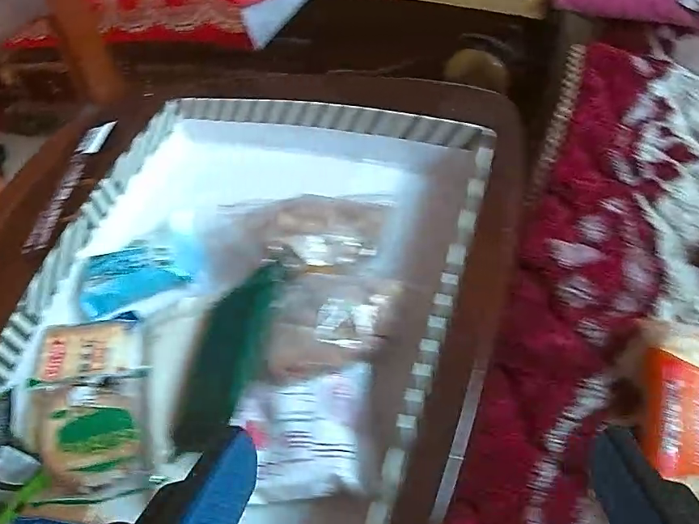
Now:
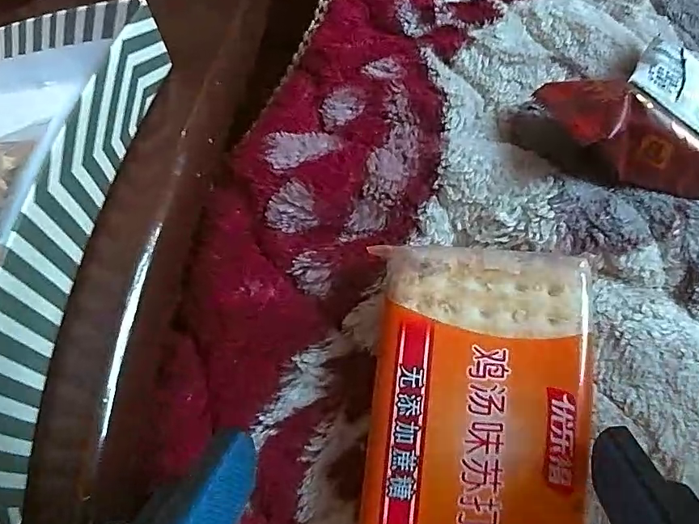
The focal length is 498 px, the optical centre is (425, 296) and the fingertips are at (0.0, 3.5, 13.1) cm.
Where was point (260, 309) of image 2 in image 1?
[560, 351]
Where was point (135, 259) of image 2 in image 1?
[485, 311]
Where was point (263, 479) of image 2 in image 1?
[568, 451]
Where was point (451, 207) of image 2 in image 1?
[672, 301]
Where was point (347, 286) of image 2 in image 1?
[616, 342]
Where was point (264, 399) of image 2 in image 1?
[567, 404]
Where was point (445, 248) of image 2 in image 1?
[676, 323]
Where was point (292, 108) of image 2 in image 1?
[557, 223]
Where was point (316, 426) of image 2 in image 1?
[602, 420]
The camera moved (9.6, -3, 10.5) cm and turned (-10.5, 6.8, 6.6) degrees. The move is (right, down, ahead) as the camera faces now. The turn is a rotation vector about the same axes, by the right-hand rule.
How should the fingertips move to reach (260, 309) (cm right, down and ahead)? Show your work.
In image 1: (560, 351)
Lens distortion: small
With the camera's turn undone = (560, 351) rotated by (10.5, -6.8, -6.6) degrees = (498, 247)
Disparity in x = 498 − 260 = 238 px
Pixels from centre = 498 − 425 = 73 px
Depth = (focal length × move right − pixels from centre × move ahead) ÷ disparity = (498 × 9.6 − 73 × 10.5) ÷ 238 = (4780.8 − 766.5) ÷ 238 = 4014.3 ÷ 238 = 16.9 cm
Right of the camera ≈ -5.8 cm
Down from the camera ≈ 0.4 cm
From the fingertips = (right, down, depth) − fingertips = (-5.8, 0.4, 16.9) − (0.0, 3.5, 13.1) = (-5.8, -3.1, 3.8) cm
Is that point where the fingertips would close? no
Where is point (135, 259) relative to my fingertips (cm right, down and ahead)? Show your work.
In image 1: (485, 311)
Lens distortion: too large to triangulate
Depth ≈ 14.6 cm
Right of the camera ≈ -9.7 cm
Down from the camera ≈ -1.3 cm
From the fingertips = (right, down, depth) − fingertips = (-9.7, -1.3, 14.6) − (0.0, 3.5, 13.1) = (-9.7, -4.8, 1.5) cm
Is that point where the fingertips would close? no
